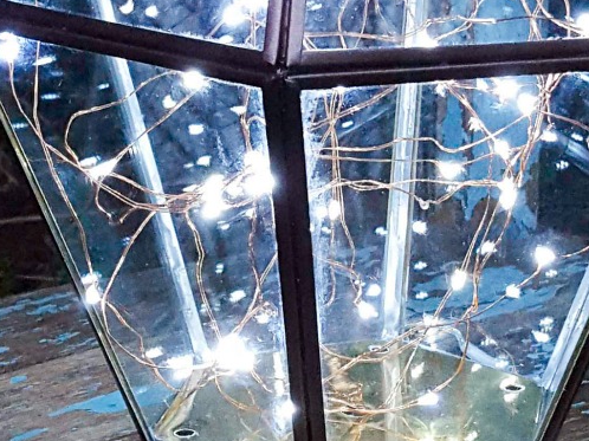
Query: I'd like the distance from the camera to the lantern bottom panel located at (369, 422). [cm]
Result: 77.3 centimetres
